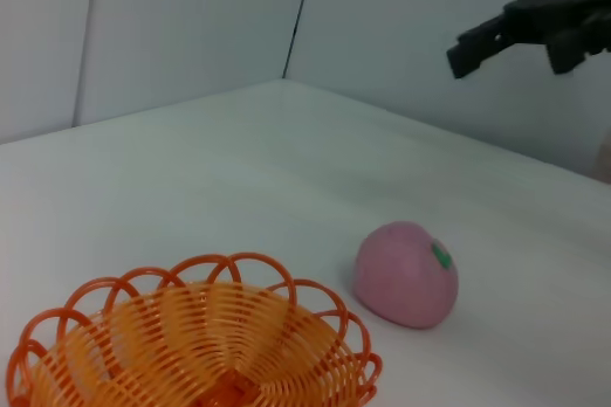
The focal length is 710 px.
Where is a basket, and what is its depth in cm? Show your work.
Position in the image: (194, 356)
Opposite edges: (20, 338), (370, 338)
Apparent size = 370 − 20 = 350 px
True size ≈ 15.8 cm
Depth = focal length × true size ÷ apparent size = 710 × 15.8 ÷ 350 = 32.1 cm
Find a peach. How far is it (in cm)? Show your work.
Position in the image: (406, 274)
Opposite edges: (356, 255), (457, 293)
Apparent size = √((457 − 356)² + (293 − 255)²) = 108 px
True size ≈ 6.2 cm
Depth = focal length × true size ÷ apparent size = 710 × 6.2 ÷ 108 = 40.8 cm
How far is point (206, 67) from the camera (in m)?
0.781
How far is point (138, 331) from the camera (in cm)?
32.7
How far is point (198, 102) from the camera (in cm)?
77.9
